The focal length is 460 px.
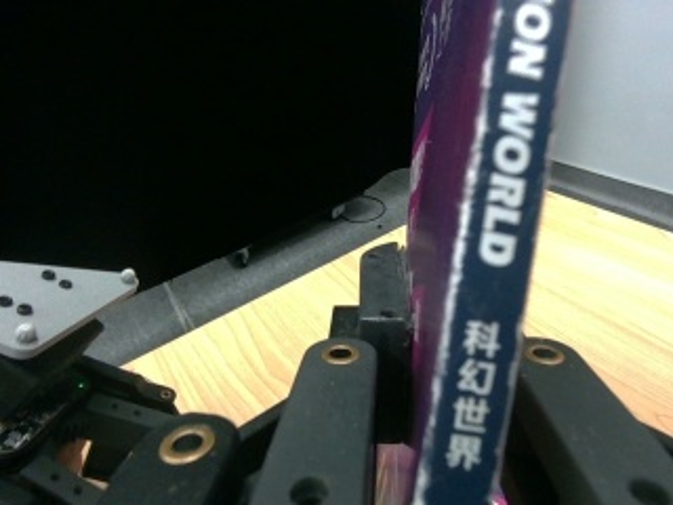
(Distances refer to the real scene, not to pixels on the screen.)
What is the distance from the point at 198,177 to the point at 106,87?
0.310 metres

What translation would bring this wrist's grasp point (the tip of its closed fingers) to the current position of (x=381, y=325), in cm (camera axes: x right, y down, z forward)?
(-1.1, 0.6, -3.2)

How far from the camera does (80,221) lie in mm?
1179

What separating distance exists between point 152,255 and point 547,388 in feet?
4.514

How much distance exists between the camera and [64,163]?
43.30 inches

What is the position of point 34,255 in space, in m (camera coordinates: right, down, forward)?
(-0.721, 0.008, 1.161)

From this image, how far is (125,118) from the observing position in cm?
112.1

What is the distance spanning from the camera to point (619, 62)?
51.07 inches

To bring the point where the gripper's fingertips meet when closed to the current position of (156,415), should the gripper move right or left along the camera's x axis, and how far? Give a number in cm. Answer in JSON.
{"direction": "left", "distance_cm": 10.3}

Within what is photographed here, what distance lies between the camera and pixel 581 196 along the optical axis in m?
1.568

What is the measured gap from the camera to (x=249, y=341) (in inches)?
14.91

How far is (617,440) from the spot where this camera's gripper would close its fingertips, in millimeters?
63

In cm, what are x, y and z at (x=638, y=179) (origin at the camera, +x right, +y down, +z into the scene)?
(98.9, -23.8, 140.7)

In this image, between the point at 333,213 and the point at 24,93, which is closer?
the point at 24,93

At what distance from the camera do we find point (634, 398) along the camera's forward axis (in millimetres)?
258

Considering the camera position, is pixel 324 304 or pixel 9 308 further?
pixel 324 304

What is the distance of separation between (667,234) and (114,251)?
1246 mm

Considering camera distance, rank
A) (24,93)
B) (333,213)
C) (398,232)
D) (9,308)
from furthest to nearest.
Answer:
(333,213)
(24,93)
(398,232)
(9,308)

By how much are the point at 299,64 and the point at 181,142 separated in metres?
0.386

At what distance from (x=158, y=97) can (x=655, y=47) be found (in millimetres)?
1333

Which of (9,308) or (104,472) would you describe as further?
(104,472)

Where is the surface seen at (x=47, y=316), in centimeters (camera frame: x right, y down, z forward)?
(-10.5, 2.3, 17.6)

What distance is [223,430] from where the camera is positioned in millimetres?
62

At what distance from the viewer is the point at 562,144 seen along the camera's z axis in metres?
1.596

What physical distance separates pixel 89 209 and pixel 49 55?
35.3 centimetres

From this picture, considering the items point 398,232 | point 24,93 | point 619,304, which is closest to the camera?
point 619,304

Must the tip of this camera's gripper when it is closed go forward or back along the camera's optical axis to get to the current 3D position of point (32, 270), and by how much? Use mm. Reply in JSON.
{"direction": "forward", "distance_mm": 75}
